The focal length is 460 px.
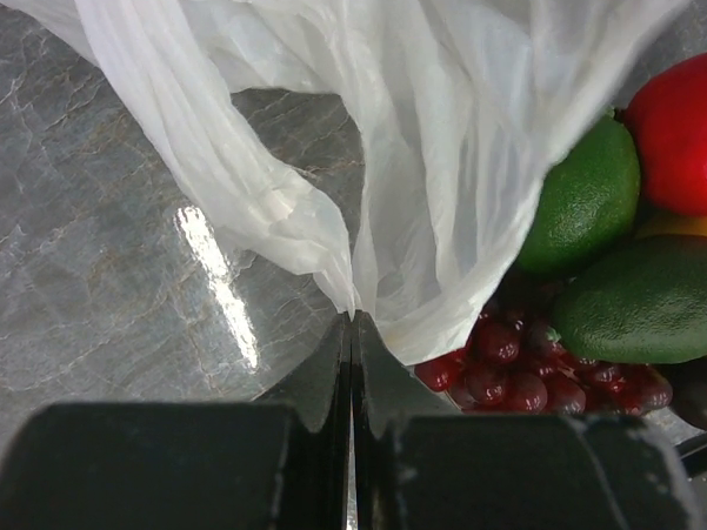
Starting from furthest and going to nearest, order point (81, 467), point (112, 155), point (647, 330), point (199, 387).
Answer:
point (199, 387)
point (112, 155)
point (647, 330)
point (81, 467)

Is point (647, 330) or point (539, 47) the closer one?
point (539, 47)

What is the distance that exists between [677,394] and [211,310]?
10.89 inches

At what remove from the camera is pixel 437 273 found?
167 mm

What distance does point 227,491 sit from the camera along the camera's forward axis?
30mm

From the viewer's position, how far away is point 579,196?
0.692ft

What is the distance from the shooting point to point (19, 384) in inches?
9.99

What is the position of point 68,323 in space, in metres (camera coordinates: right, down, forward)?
(-0.156, 0.032, 0.251)

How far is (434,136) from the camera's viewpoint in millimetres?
169

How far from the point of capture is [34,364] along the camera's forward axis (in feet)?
0.83

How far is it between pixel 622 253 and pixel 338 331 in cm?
15.1

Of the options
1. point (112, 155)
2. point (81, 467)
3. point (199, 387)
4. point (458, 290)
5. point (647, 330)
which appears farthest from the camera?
point (199, 387)

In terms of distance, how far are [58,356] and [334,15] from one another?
0.750ft

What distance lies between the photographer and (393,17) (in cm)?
16.6

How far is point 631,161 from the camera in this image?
21.5 centimetres

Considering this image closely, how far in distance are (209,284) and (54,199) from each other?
8.9 cm

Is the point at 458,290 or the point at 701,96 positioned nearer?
the point at 458,290

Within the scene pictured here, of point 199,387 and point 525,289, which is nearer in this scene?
point 525,289

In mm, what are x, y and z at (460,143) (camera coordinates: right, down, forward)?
(39, -44, 167)

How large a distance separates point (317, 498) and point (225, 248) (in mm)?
215

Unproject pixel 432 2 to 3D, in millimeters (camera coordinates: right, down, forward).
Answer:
(29, -95, 165)

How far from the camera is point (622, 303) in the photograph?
7.49 inches

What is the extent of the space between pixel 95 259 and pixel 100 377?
2.73 inches
